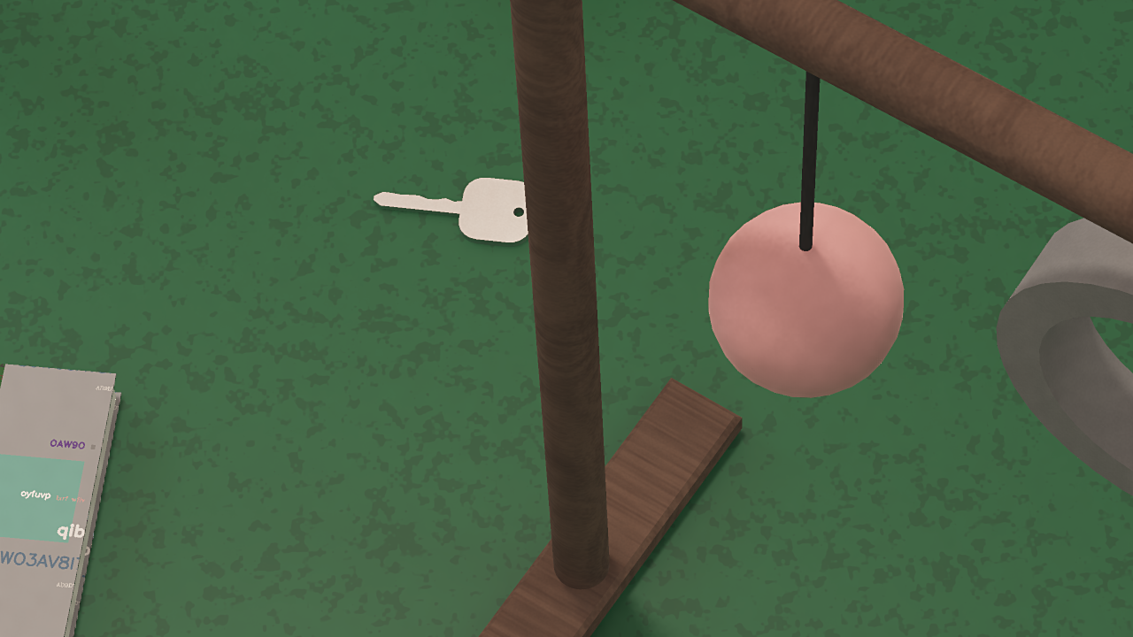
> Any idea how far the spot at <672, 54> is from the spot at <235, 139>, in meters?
0.17
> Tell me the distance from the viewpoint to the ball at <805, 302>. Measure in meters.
1.05
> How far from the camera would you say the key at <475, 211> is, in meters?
1.42
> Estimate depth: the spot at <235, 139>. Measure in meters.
1.44
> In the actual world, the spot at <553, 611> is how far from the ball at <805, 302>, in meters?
0.30
